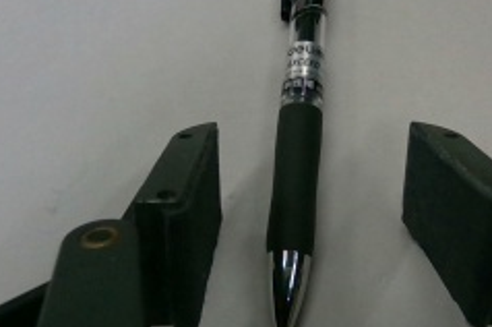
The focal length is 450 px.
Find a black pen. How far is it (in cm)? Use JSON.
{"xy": [300, 96], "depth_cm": 12.0}
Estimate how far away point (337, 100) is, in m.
0.13
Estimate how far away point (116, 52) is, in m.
0.14
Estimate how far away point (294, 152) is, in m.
0.11
